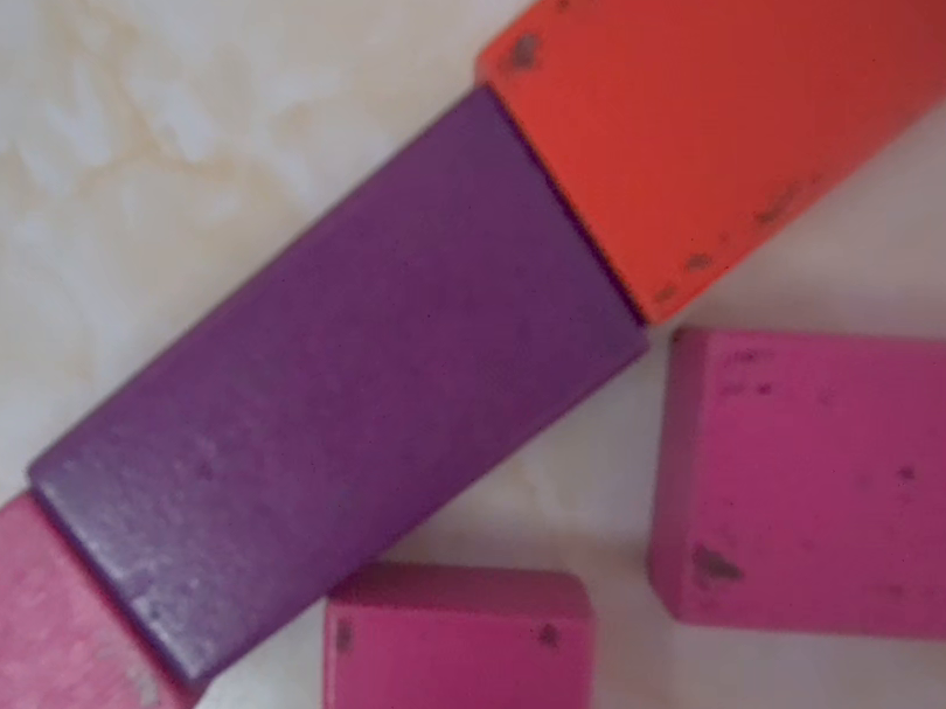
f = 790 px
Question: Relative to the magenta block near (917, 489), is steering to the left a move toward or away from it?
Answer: away from

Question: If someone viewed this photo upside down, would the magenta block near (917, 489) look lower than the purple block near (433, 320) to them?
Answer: no

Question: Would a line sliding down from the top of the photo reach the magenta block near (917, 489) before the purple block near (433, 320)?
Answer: no

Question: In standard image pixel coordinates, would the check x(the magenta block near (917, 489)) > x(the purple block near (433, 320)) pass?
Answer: yes

